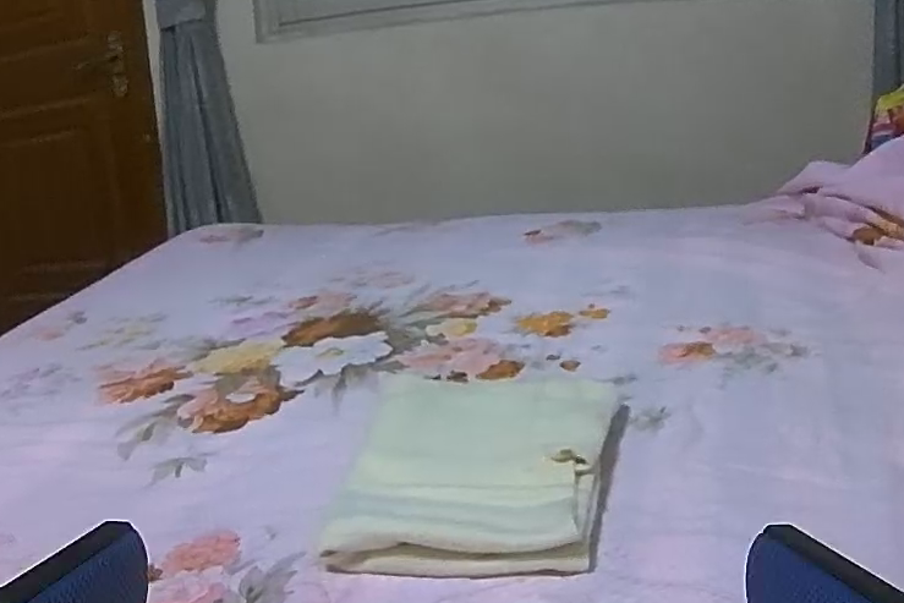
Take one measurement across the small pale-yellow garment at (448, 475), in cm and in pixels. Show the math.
True span ≈ 19.6 cm
Edge pixels: (345, 475), (604, 475)
Span in pixels = 604 − 345 = 259 px
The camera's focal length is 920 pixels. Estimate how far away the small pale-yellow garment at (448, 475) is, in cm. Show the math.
Depth = focal length × true span / span in pixels = 920 × 19.6 / 259 = 69.6 cm
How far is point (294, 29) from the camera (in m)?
2.33
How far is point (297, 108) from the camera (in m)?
2.39
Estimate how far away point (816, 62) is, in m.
2.04
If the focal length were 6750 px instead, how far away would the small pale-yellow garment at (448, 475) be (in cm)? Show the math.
Depth = focal length × true span / span in pixels = 6750 × 19.6 / 259 = 510.8 cm
